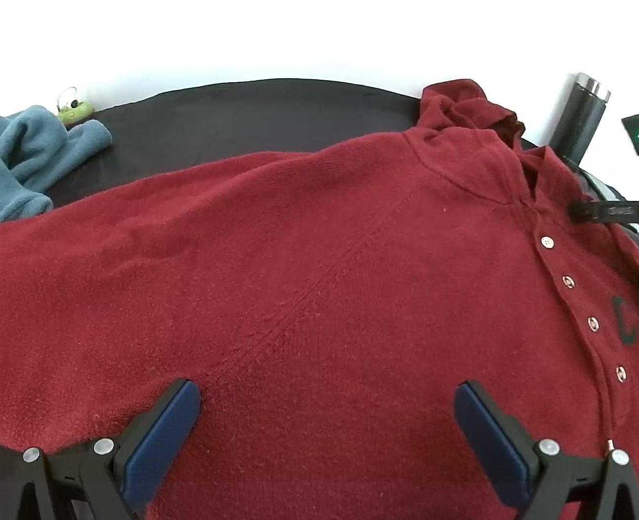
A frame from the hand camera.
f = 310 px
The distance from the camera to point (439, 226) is 18.0 cm.
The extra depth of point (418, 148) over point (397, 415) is 13.0 cm.
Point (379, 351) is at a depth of 12.0 cm.
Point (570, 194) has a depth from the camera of 23.4 cm.
